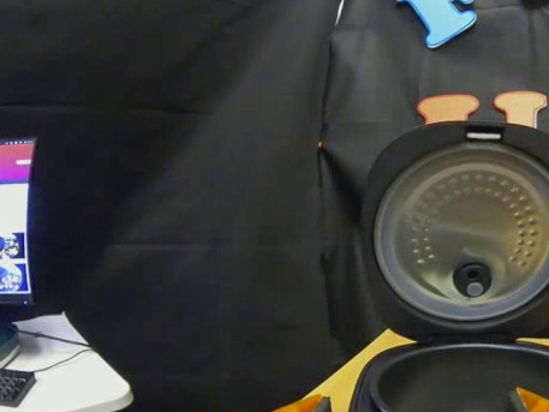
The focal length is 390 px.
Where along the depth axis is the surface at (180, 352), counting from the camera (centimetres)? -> 83.8 centimetres
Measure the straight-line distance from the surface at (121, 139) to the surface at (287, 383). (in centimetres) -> 78.8 centimetres
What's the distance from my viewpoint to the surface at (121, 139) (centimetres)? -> 81.2 centimetres
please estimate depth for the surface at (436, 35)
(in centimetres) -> 84.7 centimetres
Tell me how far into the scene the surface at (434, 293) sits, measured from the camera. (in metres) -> 0.338 metres
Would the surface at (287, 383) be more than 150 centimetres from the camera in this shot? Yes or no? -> no
